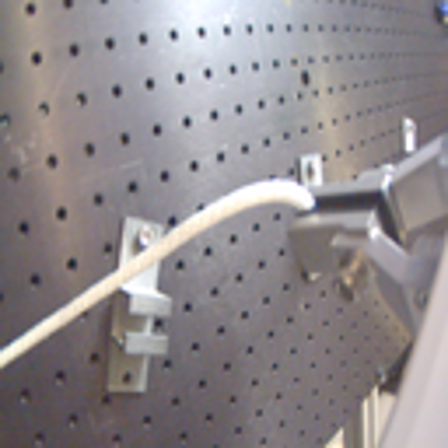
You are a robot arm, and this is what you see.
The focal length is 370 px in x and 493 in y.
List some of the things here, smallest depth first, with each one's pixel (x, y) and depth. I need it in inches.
metal bracket clip: [134, 341]; 8.3 in
metal perforated board: [110, 110]; 8.8 in

